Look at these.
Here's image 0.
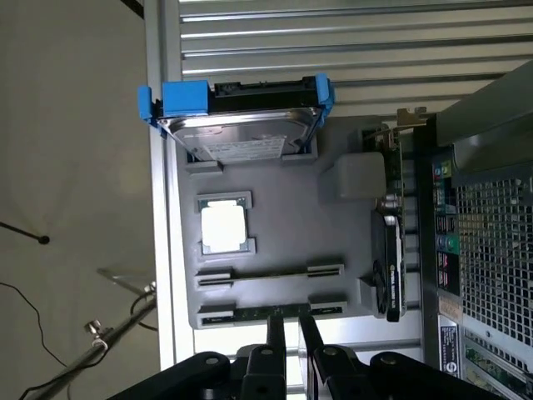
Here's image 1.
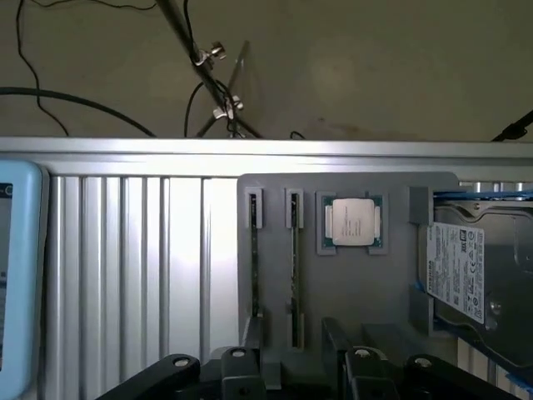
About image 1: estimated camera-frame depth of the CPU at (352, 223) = 11.6 in.
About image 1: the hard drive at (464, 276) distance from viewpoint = 9.0 in.
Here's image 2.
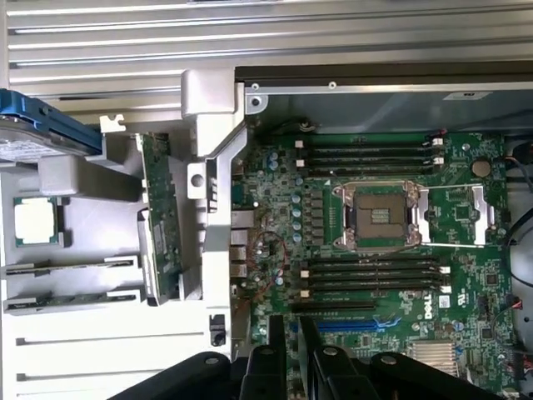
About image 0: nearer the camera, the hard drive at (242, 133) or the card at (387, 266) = The hard drive.
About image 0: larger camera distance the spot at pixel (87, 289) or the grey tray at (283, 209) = The spot at pixel (87, 289).
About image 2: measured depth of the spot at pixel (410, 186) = 14.1 in.
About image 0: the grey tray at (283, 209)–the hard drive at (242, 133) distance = 5.3 in.
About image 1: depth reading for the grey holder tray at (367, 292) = 12.1 in.
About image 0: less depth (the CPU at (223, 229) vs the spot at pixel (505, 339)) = The spot at pixel (505, 339).
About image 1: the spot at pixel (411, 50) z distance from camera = 46.4 in.
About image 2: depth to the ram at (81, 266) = 13.8 in.
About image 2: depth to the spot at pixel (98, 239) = 14.5 in.
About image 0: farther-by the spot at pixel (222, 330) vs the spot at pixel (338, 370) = 9.7 in.
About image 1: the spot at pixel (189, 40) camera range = 16.5 in.
